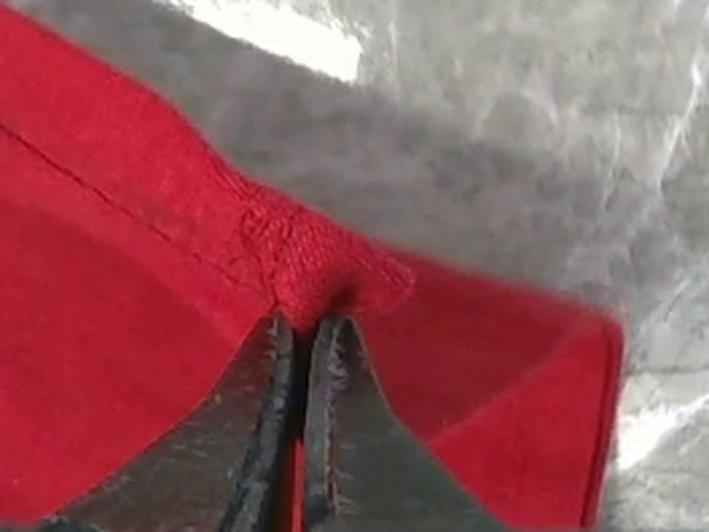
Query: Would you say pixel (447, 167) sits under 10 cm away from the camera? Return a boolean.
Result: false
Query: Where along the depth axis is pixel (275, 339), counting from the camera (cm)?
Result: 13.4 cm
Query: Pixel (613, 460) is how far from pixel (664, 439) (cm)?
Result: 1.4 cm
